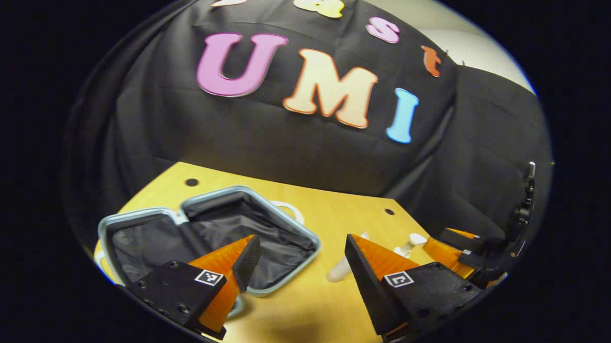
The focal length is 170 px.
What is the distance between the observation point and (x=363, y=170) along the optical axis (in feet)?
2.27

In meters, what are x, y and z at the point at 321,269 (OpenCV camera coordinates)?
(0.037, 0.262, 0.328)

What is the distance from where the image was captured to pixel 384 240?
47.8 centimetres

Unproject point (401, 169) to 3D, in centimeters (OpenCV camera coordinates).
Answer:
(47.2, -1.2, 71.7)

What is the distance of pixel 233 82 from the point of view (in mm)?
459

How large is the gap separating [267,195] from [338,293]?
42.7cm

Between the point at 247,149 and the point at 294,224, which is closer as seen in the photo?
the point at 294,224

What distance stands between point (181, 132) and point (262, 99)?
1.229ft

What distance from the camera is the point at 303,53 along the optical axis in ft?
1.46

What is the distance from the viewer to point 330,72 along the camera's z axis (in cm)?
49.4

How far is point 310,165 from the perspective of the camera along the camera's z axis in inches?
25.91

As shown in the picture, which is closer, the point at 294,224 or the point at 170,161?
the point at 294,224

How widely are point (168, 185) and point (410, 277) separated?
638 mm

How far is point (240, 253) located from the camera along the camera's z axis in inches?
4.15

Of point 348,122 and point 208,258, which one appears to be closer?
point 208,258

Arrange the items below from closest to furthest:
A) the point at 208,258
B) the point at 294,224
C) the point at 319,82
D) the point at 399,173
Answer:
the point at 208,258
the point at 294,224
the point at 319,82
the point at 399,173

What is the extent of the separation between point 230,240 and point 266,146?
406 mm

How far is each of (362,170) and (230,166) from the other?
559 millimetres

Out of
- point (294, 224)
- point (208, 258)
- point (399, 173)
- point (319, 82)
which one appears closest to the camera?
point (208, 258)

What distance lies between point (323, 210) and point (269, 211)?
227 millimetres

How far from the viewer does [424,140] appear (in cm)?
65.9

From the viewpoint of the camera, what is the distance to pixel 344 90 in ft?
1.74

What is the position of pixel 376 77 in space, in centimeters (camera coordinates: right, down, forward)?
(28.3, -42.5, 51.8)
